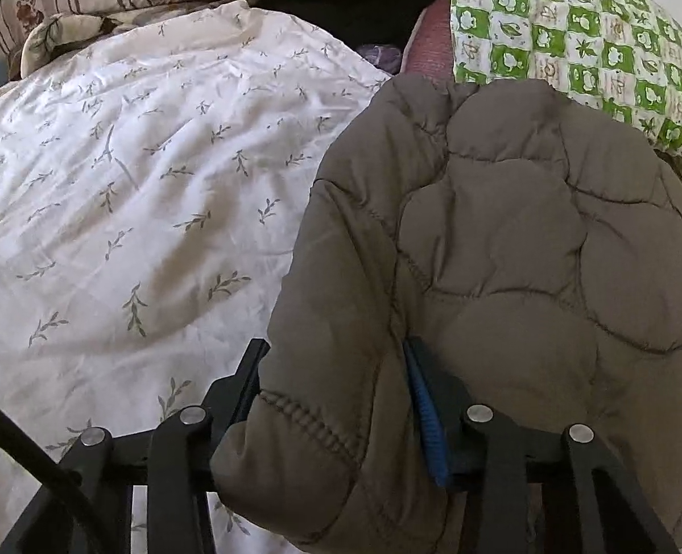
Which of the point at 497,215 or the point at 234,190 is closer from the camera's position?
the point at 497,215

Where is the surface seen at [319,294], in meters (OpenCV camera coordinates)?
(-0.006, 0.005, 0.103)

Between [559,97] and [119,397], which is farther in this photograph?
[559,97]

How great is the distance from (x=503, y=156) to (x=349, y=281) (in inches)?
5.24

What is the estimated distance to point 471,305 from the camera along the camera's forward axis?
13.1 cm

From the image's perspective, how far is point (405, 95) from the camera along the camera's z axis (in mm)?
207

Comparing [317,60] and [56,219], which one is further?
[317,60]

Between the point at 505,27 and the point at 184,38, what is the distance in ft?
1.27

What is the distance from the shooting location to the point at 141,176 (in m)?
0.22

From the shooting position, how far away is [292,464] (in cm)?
6.8

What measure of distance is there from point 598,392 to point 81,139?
0.39 metres

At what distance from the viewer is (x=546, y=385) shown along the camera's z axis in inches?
4.22

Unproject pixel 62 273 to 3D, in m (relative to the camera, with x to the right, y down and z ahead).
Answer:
(-0.160, 0.000, 0.155)

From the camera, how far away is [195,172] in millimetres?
233

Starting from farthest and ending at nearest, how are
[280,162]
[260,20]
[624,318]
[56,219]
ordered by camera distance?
[260,20], [280,162], [56,219], [624,318]

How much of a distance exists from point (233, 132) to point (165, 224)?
0.12m

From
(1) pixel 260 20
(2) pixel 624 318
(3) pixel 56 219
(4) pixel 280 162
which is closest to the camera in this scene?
(2) pixel 624 318

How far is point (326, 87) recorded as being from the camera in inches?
13.96

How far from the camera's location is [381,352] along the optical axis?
0.10 m

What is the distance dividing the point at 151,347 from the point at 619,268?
9.17 inches

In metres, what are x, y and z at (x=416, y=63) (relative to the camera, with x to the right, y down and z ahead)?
(0.102, -0.284, 0.399)

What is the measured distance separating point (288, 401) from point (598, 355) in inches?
5.00

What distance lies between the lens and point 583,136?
6.76 inches
